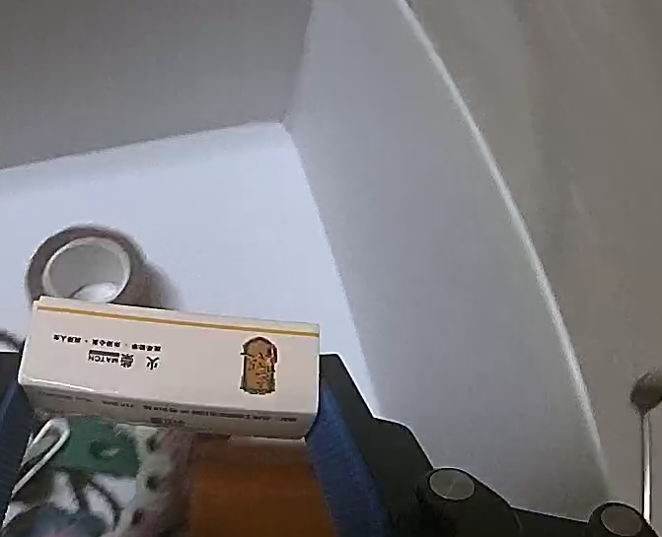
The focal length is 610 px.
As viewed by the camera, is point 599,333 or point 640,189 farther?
point 640,189

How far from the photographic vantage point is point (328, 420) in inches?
4.14

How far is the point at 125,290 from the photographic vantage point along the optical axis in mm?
188

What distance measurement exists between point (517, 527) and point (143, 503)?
0.122 metres

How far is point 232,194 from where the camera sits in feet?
0.796

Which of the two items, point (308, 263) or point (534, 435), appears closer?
point (534, 435)

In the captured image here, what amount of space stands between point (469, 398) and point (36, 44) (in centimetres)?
16.9

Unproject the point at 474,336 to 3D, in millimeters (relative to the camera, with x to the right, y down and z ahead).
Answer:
(36, 17, 150)

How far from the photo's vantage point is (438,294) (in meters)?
0.164

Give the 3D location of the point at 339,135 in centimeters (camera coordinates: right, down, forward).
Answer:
(0.4, -4.5, 20.7)

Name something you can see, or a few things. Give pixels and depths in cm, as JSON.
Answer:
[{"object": "white box", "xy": [18, 48], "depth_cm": 17.0}, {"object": "matchbox", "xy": [171, 373], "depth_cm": 10.5}]

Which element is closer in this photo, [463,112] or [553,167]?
[463,112]

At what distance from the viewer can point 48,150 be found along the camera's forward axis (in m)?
0.224

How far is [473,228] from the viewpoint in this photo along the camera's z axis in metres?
0.140

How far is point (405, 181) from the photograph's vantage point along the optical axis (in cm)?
16.8

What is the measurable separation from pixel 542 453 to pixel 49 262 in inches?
6.29

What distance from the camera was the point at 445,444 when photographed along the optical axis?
175 mm

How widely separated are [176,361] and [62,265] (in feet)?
0.339
